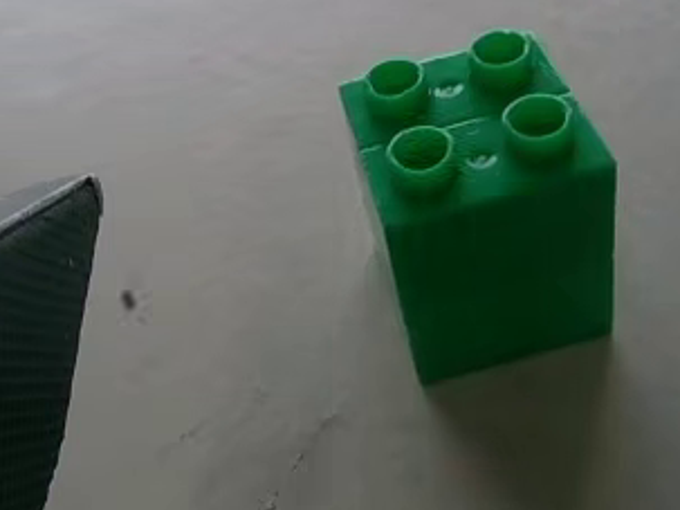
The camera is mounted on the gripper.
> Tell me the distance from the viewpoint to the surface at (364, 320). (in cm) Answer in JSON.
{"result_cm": 14.0}
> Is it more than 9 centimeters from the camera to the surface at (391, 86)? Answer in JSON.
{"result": true}
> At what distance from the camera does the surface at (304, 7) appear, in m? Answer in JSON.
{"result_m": 0.199}
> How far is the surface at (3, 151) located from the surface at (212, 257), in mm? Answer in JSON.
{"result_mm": 63}
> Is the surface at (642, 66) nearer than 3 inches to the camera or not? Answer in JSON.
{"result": false}
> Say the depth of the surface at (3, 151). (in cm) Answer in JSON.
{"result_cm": 18.7}
